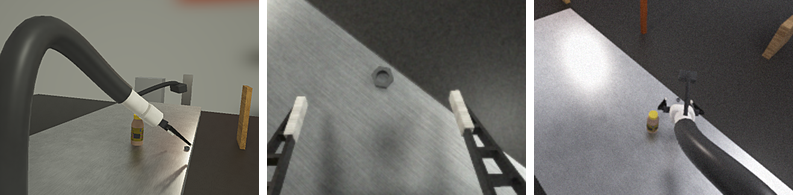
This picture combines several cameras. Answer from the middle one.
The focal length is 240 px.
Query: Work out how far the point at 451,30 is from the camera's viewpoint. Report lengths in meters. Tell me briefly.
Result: 0.956 metres or so.
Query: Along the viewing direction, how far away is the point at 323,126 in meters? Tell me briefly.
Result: Roughly 0.191 metres from the viewpoint.
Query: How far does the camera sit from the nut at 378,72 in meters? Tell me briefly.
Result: Approximately 0.193 metres.
